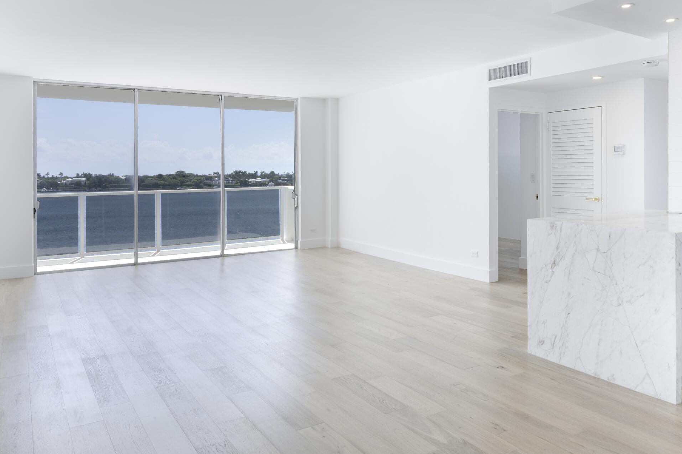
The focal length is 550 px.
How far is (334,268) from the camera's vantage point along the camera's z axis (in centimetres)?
772

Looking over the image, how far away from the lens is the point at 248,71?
6.95 meters

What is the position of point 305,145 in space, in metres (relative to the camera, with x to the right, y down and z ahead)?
(-0.59, -1.42, 9.50)

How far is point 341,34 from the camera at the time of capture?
16.5 ft

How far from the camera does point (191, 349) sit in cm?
434

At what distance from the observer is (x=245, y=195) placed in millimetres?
9157

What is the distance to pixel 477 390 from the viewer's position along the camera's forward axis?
3.28 metres

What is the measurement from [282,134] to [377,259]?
2.81 m

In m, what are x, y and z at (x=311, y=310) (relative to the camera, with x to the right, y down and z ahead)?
(-0.26, 0.79, 5.39)

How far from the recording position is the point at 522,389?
3275 millimetres

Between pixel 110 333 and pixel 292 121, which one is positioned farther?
pixel 292 121

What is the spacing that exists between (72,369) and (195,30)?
115 inches

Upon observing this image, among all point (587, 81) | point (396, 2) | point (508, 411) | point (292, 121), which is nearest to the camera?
point (508, 411)

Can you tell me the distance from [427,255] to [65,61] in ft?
16.3

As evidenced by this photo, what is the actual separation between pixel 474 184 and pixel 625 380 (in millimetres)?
3614

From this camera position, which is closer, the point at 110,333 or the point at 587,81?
the point at 110,333

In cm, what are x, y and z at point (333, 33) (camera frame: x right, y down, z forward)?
(-6, -181, 499)

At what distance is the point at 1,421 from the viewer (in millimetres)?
3241

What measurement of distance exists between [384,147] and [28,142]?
476cm

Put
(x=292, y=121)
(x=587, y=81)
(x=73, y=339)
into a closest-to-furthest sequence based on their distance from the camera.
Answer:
(x=73, y=339) < (x=587, y=81) < (x=292, y=121)

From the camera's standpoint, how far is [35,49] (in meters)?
5.80

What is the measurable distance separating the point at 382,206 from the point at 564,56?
3.87m

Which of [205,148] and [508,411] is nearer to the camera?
[508,411]
